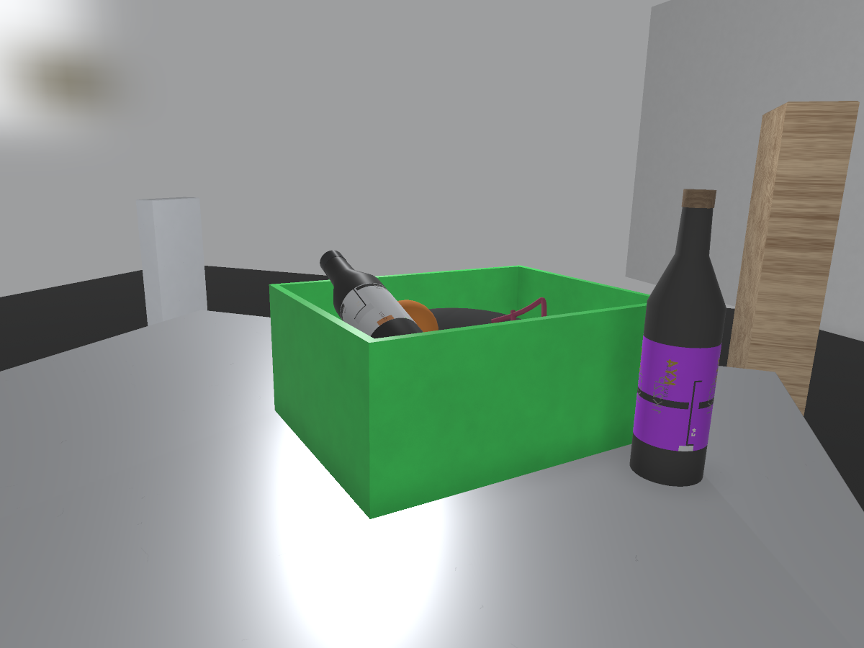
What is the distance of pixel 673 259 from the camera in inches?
24.55

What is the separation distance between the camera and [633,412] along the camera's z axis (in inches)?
28.80

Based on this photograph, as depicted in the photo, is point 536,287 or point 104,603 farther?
point 536,287

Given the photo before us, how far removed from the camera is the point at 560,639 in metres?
0.431

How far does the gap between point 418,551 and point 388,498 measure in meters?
0.067

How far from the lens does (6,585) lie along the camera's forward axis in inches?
18.69

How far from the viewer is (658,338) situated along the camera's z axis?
2.045 feet

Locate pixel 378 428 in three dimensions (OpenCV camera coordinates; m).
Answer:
(-0.048, 0.093, 0.555)

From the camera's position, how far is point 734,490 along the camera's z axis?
63.8cm

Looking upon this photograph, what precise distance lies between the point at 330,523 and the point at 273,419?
0.857ft

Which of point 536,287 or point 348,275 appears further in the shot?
point 536,287

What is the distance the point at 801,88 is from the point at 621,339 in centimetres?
460.7

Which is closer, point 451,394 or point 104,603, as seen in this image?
point 104,603

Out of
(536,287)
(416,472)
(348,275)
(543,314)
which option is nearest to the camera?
(416,472)

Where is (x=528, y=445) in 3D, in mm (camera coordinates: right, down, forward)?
(102, 128, 655)

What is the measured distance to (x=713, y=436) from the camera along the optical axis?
2.520 ft

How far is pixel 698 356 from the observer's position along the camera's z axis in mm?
610

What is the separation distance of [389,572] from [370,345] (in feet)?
0.611

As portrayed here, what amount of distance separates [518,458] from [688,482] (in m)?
0.178

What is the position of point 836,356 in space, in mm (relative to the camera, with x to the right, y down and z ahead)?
(2380, 193, 3643)

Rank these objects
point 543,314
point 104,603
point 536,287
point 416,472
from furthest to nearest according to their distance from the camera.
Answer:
point 536,287 → point 543,314 → point 416,472 → point 104,603

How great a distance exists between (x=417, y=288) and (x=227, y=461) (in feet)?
1.150

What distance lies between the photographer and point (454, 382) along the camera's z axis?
1.928 ft
